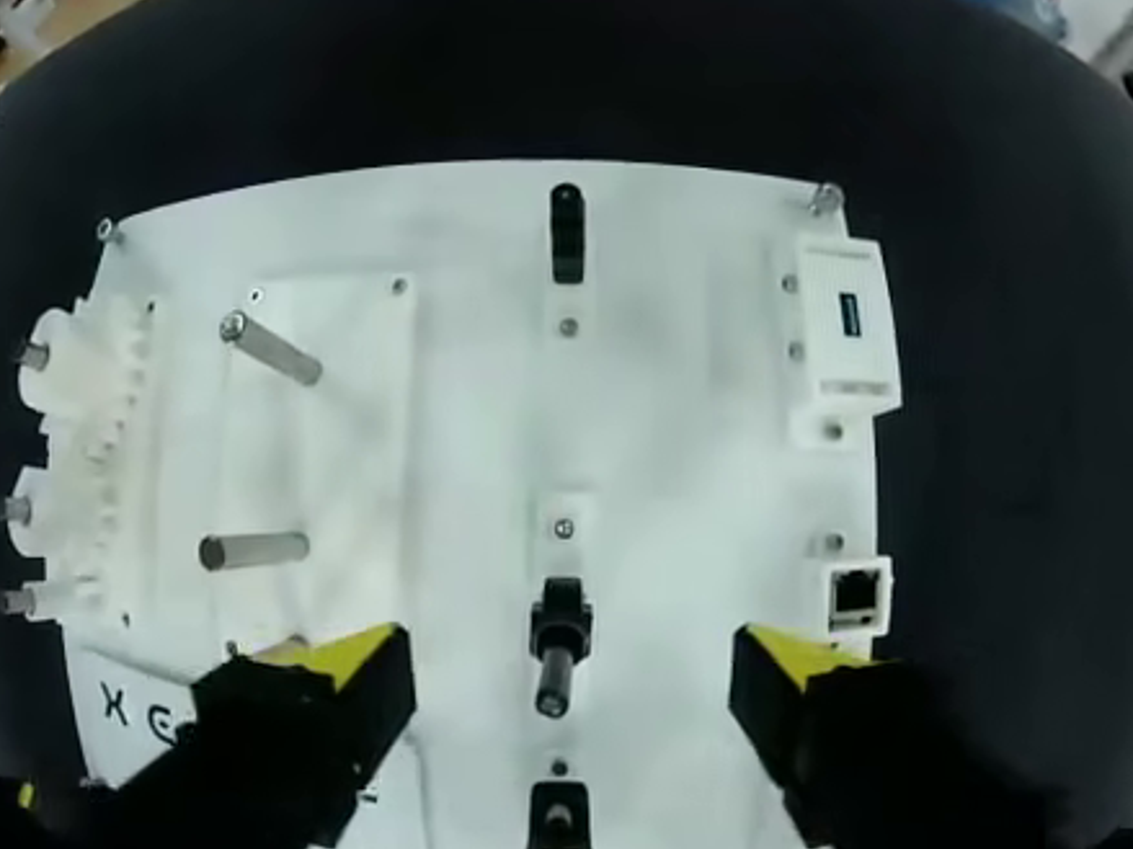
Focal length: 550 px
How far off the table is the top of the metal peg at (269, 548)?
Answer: It reaches 5.1 centimetres.
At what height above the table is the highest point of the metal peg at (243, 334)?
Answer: It reaches 5.0 centimetres.
